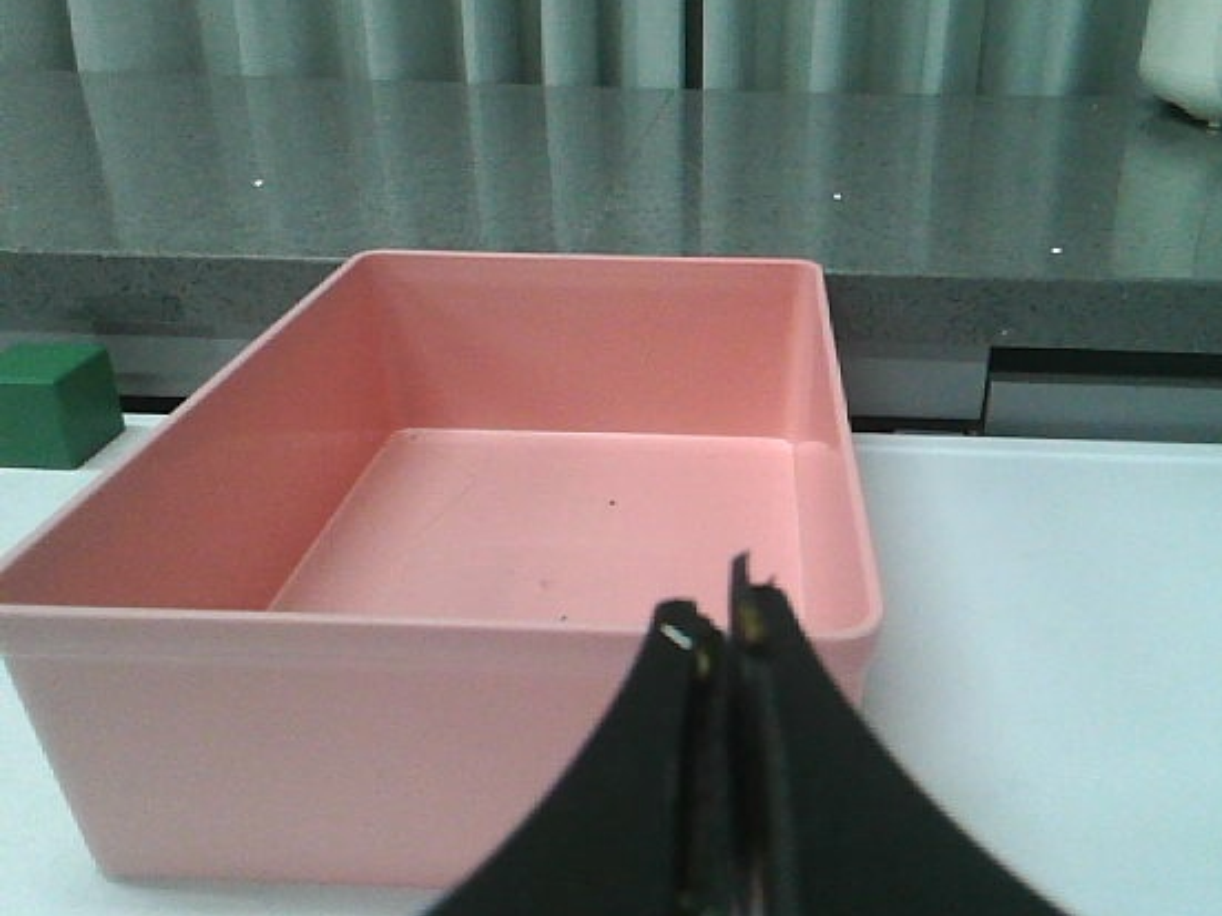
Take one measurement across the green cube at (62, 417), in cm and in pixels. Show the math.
Physical size ~ 6.6 cm
Edge pixels: (62, 342), (62, 466)
Apparent size = 466 - 342 = 124 px
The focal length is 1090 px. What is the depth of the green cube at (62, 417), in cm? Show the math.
Depth = focal length * physical size / apparent size = 1090 * 6.6 / 124 = 58.0 cm
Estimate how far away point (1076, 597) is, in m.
0.468
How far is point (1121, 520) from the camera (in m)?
0.529
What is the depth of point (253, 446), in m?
0.437
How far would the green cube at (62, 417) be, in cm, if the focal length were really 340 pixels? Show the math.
Depth = focal length * physical size / apparent size = 340 * 6.6 / 124 = 18.1 cm
